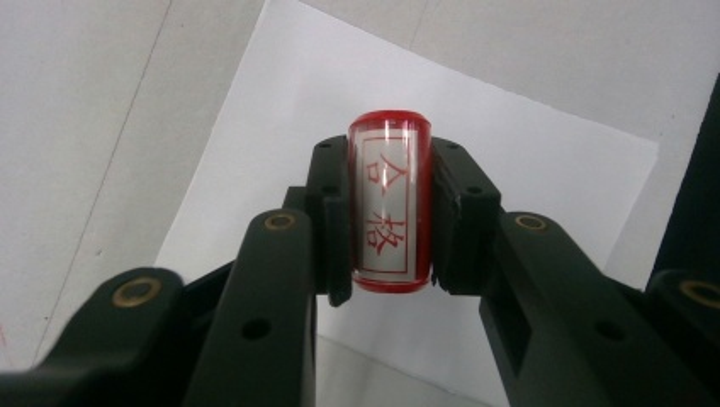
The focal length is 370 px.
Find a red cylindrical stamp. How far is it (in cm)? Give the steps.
Position in the image: (391, 160)
Opposite edges: (389, 111), (389, 292)
Apparent size = 292 − 111 = 181 px
Physical size ≈ 4.8 cm
Distance from the camera = focal length × physical size / apparent size = 370 × 4.8 / 181 = 9.8 cm
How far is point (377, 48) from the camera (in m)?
0.134
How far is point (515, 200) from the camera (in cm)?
13.3
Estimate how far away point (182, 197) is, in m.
0.135
